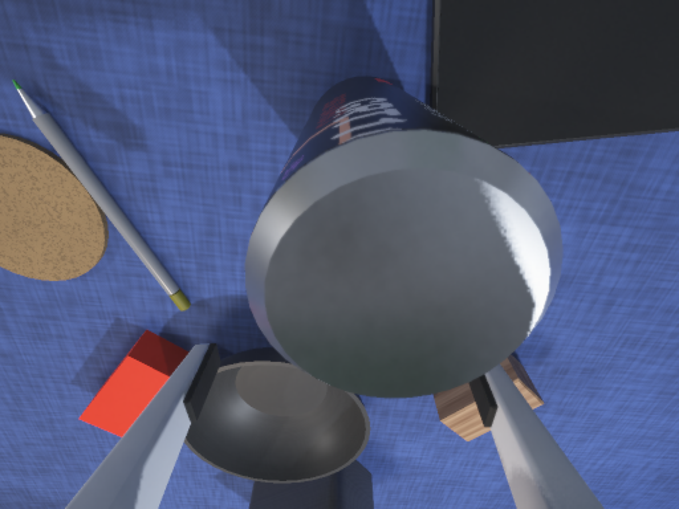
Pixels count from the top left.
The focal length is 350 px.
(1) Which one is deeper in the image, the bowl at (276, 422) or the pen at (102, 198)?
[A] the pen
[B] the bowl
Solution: [B] the bowl
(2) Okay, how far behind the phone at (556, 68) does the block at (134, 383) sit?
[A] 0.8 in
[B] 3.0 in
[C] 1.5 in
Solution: [B] 3.0 in
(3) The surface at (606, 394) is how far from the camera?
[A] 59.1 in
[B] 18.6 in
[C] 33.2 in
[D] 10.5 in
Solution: [D] 10.5 in
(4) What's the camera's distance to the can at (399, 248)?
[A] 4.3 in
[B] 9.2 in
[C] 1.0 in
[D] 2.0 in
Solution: [D] 2.0 in
